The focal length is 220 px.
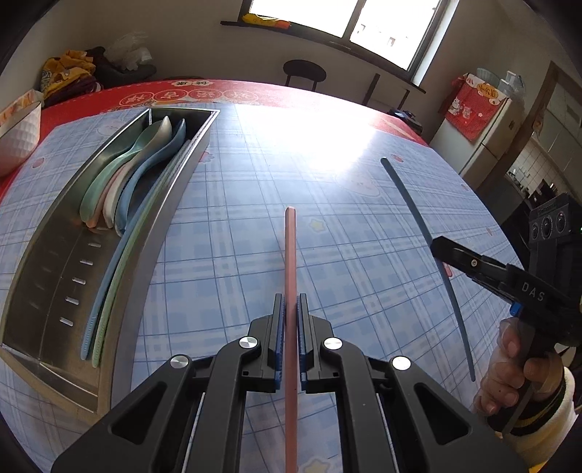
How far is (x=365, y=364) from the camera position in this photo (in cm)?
6.7

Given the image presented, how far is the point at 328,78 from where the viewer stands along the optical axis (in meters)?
1.109

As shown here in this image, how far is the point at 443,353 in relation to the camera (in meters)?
0.147

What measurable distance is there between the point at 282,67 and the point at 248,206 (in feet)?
4.076

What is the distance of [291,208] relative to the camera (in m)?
0.181

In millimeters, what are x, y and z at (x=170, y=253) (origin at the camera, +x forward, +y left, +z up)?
(142, 84, -8)

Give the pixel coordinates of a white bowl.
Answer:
(18, 138)

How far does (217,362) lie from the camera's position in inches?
2.61

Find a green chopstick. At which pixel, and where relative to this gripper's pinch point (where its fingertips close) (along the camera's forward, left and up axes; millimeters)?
(109, 302), offset (-54, 83, 7)

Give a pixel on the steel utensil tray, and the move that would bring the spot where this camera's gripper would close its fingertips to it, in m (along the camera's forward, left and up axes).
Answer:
(146,262), offset (-0.023, 0.080, 0.023)

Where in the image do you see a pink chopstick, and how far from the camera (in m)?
[290,250], 0.151 m

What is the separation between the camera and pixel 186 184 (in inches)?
7.06

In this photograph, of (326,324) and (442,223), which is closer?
(326,324)

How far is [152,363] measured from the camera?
0.096 metres

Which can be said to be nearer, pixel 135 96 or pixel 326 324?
pixel 326 324

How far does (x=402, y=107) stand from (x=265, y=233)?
1.850 meters

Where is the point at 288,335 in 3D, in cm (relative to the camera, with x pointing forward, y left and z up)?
(11.4, 0.0, -5.0)

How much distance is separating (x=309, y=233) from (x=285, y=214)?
0.027m

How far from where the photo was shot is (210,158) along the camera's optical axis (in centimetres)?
21.9

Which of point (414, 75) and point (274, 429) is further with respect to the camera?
point (414, 75)

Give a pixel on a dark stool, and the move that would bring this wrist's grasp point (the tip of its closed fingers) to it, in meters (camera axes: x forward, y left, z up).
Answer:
[304, 71], offset (0.842, -0.085, 0.975)

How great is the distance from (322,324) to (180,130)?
0.721 ft
